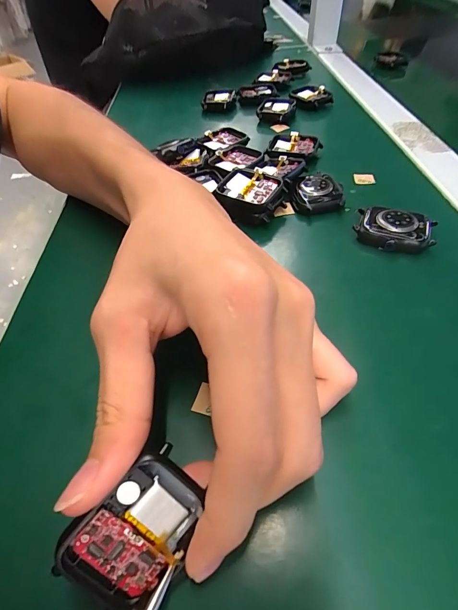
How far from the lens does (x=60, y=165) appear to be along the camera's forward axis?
23.9cm

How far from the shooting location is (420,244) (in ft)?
0.674

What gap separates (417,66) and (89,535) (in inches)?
50.23

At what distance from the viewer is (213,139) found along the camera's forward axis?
12.57 inches

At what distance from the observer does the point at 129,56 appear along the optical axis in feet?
1.421

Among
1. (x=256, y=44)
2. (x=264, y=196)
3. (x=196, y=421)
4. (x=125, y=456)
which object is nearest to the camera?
(x=125, y=456)

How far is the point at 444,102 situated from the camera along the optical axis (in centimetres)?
111.7

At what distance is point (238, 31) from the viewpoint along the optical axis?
452 millimetres

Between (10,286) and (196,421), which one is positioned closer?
(196,421)

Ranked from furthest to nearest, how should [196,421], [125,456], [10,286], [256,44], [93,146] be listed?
[10,286] > [256,44] > [93,146] > [196,421] > [125,456]

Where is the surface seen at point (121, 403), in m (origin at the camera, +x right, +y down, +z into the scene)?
(-0.036, 0.033, 0.111)

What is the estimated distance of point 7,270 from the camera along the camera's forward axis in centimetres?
132.7

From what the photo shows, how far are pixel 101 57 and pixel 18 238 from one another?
1.347 m

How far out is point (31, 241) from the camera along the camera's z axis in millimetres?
1519

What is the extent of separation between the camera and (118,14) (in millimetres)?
476

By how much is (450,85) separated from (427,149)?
3.503ft

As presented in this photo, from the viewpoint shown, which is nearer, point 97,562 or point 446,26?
point 97,562

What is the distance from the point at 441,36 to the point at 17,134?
104.8cm

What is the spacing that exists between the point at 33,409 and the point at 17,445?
17 mm

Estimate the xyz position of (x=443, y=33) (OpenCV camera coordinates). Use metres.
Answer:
(0.532, -0.674, 0.818)

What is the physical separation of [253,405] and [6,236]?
1.772m

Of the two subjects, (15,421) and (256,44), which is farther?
(256,44)

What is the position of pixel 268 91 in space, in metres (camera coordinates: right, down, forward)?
(0.047, -0.254, 0.391)
